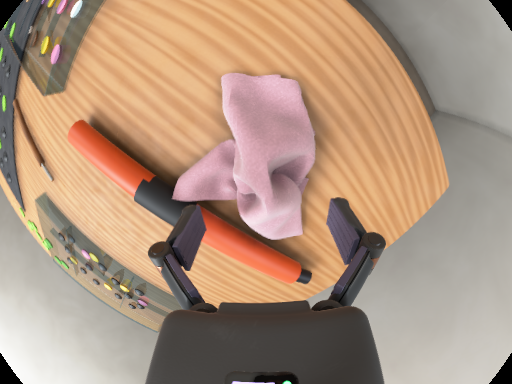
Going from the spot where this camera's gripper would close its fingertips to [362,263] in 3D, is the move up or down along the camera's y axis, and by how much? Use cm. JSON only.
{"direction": "down", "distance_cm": 1.7}

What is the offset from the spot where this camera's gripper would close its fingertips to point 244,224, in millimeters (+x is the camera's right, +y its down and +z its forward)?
(-25, 33, 142)

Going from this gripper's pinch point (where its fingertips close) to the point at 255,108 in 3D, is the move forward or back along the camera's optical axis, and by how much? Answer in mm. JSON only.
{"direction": "forward", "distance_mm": 36}

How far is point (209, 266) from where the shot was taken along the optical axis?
1.097 feet

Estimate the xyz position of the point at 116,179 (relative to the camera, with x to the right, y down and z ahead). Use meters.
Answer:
(-0.187, -0.017, 0.194)

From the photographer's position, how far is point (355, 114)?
7.49 inches

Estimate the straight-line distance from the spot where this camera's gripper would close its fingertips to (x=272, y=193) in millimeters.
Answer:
31

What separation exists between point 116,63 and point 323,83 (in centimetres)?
28.0

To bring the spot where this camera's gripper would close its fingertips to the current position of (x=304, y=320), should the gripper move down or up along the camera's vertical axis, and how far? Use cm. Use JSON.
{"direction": "down", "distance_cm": 2.1}

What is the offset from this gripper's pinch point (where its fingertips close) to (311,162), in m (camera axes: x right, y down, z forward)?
(0.055, -0.050, 0.061)

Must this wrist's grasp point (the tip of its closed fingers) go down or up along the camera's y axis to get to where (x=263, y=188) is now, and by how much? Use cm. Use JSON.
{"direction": "up", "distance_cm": 2.0}

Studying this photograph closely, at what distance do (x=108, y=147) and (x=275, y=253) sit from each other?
11.63 inches

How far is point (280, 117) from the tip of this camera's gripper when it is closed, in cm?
10.4

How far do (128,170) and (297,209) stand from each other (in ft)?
0.76

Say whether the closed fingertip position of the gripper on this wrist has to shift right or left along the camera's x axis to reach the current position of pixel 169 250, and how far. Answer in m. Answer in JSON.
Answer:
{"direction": "left", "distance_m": 0.056}

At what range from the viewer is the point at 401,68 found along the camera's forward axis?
0.489 feet

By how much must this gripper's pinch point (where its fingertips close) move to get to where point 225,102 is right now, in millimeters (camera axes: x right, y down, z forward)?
(-38, -107, 30)

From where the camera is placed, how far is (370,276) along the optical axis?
0.67 meters

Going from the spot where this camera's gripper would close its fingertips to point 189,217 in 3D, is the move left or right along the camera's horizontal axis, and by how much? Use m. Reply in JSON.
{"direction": "left", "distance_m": 0.052}

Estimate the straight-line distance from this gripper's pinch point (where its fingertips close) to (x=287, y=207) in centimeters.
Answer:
6.6
